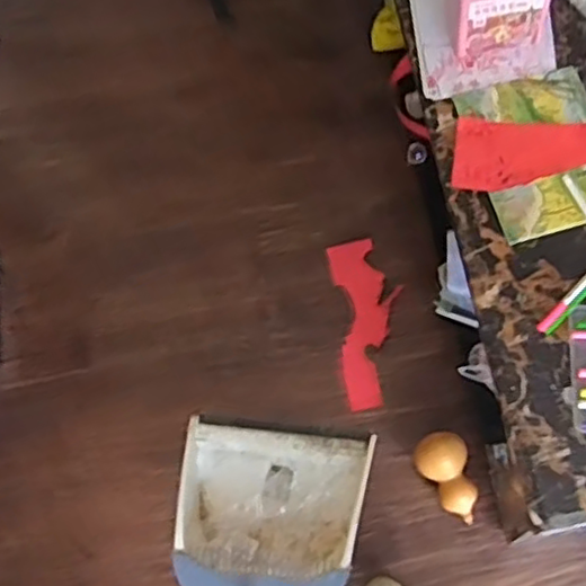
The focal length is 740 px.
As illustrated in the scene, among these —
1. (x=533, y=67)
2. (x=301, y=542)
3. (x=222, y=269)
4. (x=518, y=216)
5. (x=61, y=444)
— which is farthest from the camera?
(x=222, y=269)

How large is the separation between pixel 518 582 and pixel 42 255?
122.3 cm

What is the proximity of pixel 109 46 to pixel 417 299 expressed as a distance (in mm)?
1042

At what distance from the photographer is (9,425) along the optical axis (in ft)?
5.119

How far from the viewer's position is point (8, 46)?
6.556 feet

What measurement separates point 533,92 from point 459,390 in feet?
1.854

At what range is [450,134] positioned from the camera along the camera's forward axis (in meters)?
1.185

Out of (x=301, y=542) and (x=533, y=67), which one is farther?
(x=533, y=67)

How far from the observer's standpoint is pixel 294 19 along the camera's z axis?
190.0 cm

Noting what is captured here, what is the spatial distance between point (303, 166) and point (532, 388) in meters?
0.911

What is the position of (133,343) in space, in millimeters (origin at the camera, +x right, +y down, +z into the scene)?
(-335, 112, 1667)

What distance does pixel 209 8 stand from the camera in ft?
6.386

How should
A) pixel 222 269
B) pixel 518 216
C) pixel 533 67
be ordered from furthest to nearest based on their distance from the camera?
pixel 222 269 → pixel 533 67 → pixel 518 216

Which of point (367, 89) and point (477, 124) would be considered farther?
point (367, 89)

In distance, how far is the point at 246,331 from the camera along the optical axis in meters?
1.637

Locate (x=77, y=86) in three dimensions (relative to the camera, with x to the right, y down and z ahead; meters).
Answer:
(-0.513, -0.499, 1.968)

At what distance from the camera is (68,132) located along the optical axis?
1.914m

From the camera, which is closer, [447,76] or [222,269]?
[447,76]

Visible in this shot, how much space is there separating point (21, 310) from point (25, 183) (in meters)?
0.328

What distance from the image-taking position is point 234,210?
5.748 feet

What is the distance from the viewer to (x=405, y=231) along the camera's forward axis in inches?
61.56

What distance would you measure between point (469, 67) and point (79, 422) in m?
1.016

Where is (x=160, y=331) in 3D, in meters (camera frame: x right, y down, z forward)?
(-0.280, 0.089, 1.675)
